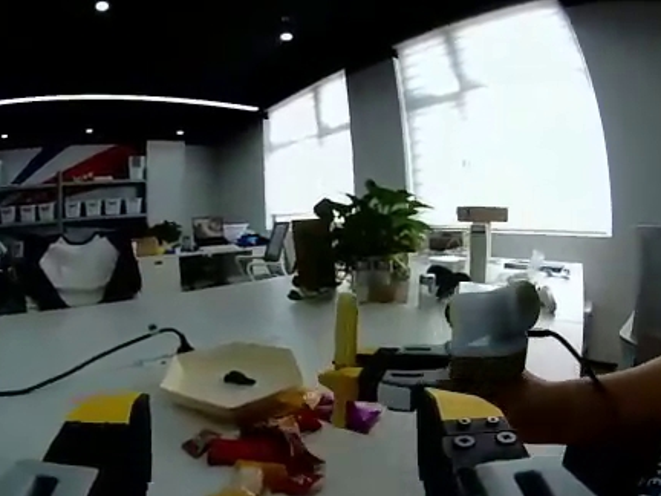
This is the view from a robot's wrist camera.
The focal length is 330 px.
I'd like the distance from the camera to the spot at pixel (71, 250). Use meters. 0.886
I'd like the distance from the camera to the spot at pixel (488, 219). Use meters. 1.688
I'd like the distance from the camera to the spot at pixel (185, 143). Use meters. 4.847
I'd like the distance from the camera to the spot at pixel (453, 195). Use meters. 2.451
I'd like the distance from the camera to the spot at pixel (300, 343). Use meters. 0.619
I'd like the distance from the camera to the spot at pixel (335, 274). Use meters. 1.174
